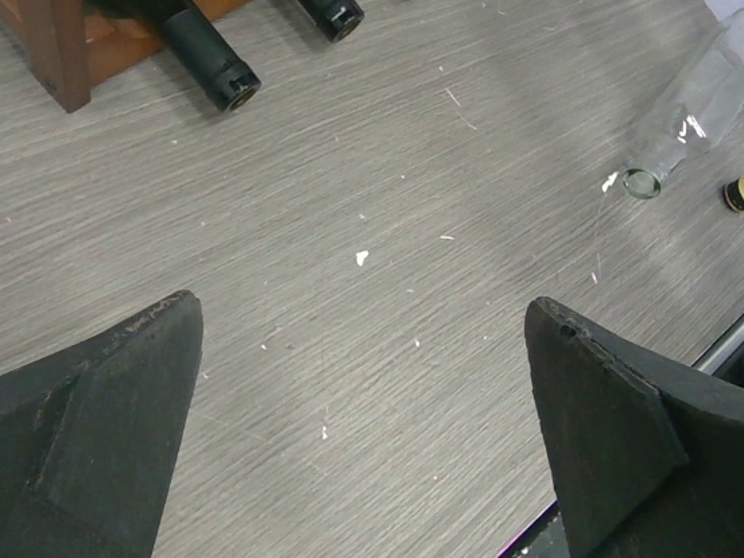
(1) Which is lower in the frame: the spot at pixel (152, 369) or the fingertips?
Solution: the spot at pixel (152, 369)
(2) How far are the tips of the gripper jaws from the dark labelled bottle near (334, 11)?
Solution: approximately 27.3 centimetres
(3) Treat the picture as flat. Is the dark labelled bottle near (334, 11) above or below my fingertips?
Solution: above
